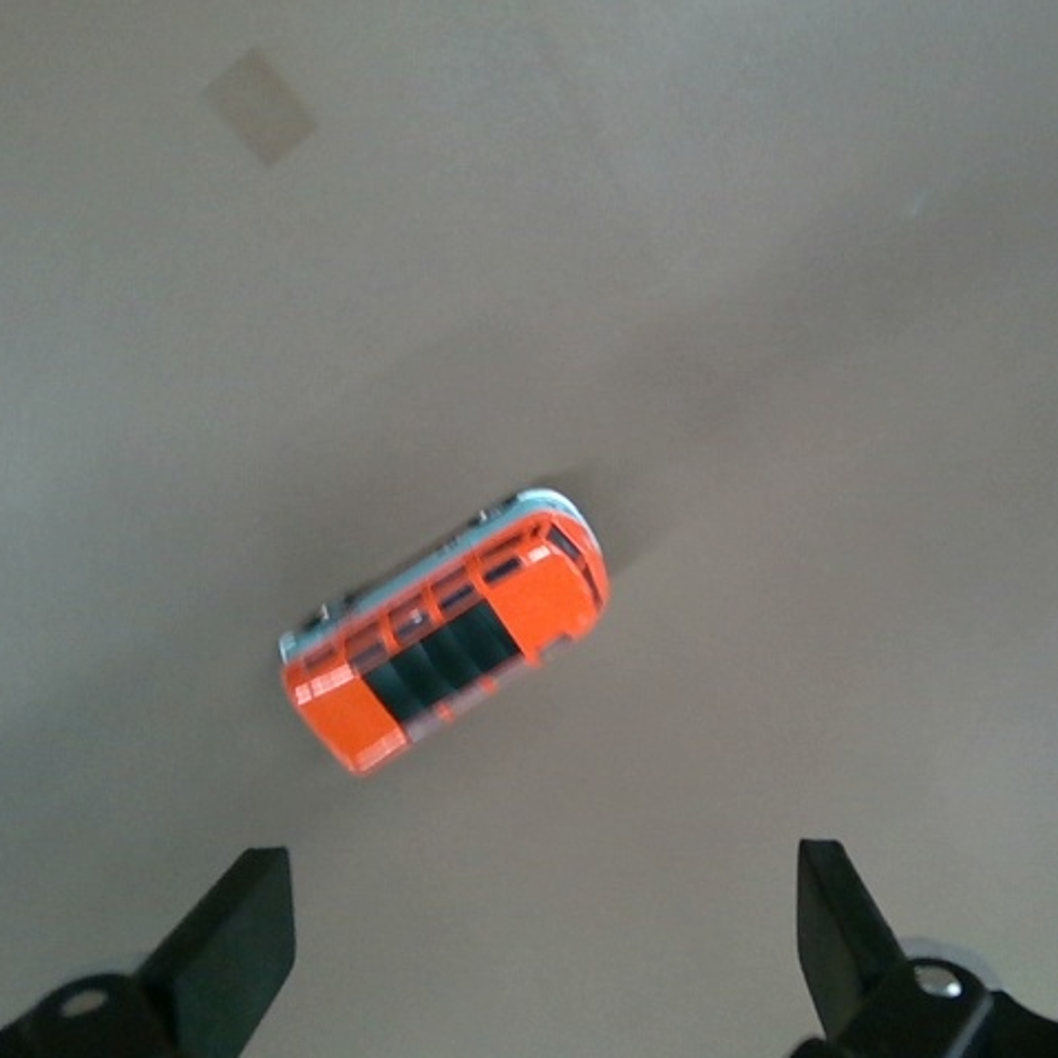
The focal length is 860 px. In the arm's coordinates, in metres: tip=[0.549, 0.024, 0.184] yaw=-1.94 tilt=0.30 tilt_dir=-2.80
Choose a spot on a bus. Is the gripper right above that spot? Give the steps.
Bus: at (445, 654)
Going straight down, the gripper lands at: (491, 600)
Gap right in the image ≈ -0.017 m
Gap up in the image ≈ -0.019 m
Image right, in the arm's axes = (cos(yaw), sin(yaw)) = (cos(-1.94), sin(-1.94)) = (-0.361, -0.933)
Image up, in the arm's axes = (-sin(yaw), cos(yaw)) = (0.933, -0.361)
Move = gap right × image right + gap up × image up = -0.017 × (-0.361, -0.933) + (-0.019) × (0.933, -0.361) = (-0.012, 0.023) m
Goal = tip + move = (0.549, 0.024) + (-0.012, 0.023) = (0.537, 0.047) m
Length of the move = √((-0.012)² + 0.023²) = 0.026 m
Lined up (within 0.02 m)? 0.026 ≥ 0.02, so no
